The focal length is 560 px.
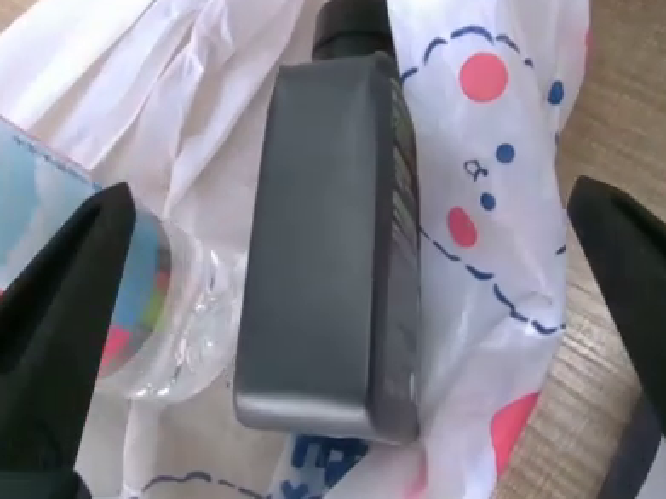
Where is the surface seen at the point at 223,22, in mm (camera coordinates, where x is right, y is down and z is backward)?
(-43, -90, -214)

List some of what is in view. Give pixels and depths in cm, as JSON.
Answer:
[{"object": "black cap", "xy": [353, 22], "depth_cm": 16.3}]

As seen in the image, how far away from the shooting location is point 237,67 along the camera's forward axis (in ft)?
0.701

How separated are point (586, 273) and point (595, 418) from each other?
4.3 centimetres

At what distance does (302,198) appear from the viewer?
12.8cm

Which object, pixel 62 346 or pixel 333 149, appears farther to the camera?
pixel 333 149

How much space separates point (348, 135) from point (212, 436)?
105 millimetres

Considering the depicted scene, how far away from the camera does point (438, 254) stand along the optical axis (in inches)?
5.49

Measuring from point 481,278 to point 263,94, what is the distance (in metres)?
0.119

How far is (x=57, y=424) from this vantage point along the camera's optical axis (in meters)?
0.082

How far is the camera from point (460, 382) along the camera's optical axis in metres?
0.137

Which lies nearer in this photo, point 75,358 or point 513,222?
point 75,358

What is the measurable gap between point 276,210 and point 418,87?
4.4 centimetres

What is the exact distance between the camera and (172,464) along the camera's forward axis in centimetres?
16.9

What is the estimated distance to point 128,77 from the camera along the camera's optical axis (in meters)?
0.210

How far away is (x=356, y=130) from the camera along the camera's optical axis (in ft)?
0.430

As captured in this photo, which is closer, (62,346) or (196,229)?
(62,346)

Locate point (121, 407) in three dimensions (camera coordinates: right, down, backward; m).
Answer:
(-0.068, 0.051, -0.177)
